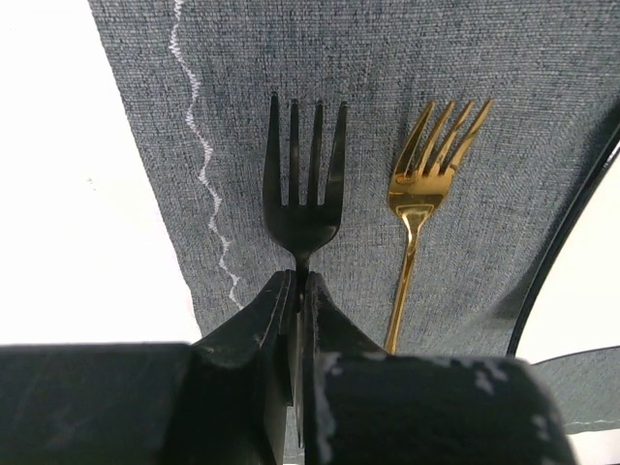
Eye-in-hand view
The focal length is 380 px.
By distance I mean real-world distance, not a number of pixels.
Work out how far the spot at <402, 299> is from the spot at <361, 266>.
3 centimeters
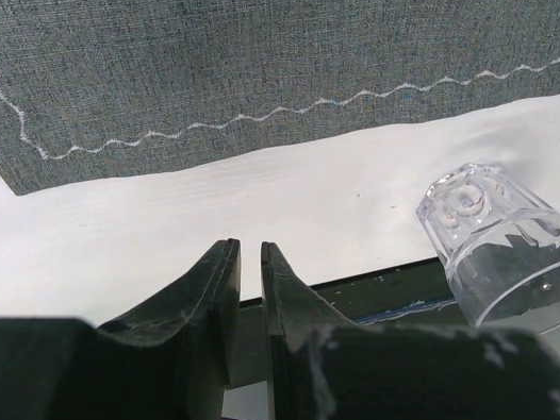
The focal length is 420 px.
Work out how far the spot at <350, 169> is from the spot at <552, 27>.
12 centimeters
